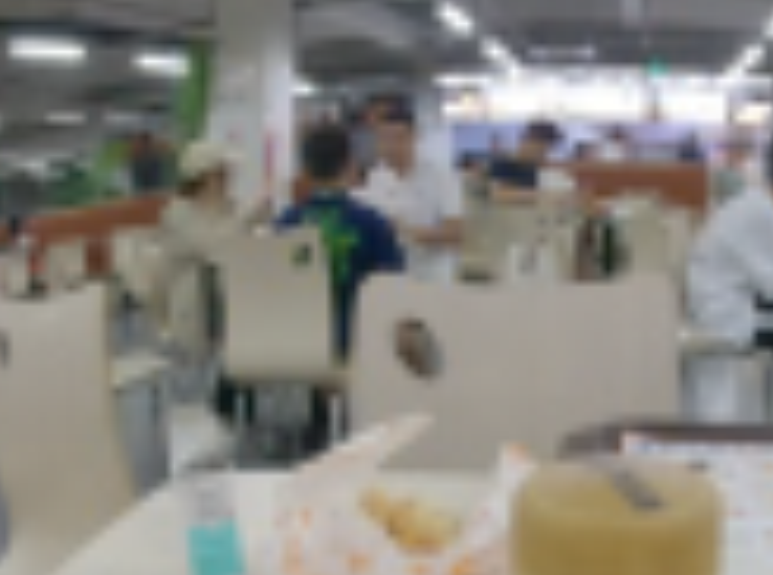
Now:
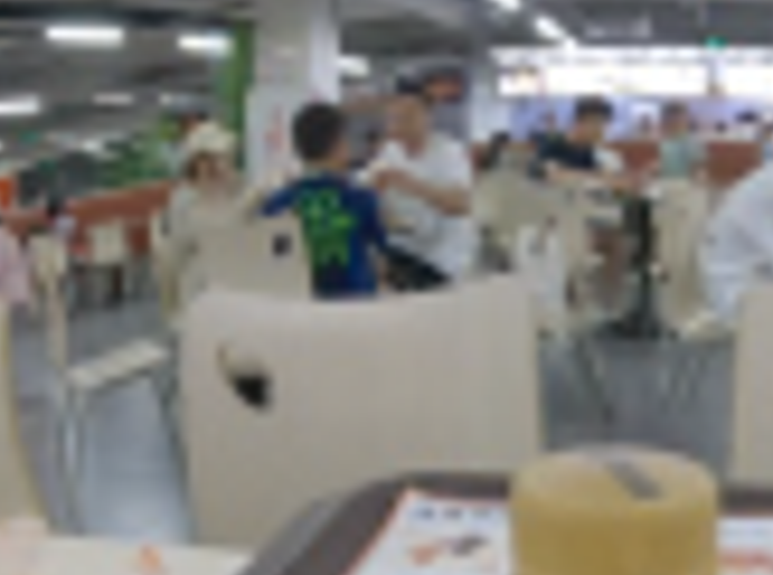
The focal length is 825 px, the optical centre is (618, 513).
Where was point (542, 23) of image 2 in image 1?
[489, 47]
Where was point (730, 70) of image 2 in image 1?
[671, 94]
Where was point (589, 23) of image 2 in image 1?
[534, 47]
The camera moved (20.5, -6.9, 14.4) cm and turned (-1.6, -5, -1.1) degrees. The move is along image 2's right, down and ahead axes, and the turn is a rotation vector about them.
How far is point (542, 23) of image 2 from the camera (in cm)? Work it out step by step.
Match in image 1: (489, 47)
Lens distortion: too large to triangulate
Depth by eye ≈ 653.1 cm
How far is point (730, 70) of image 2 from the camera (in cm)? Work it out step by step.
Match in image 1: (671, 94)
Lens distortion: too large to triangulate
Depth by eye ≈ 653.7 cm
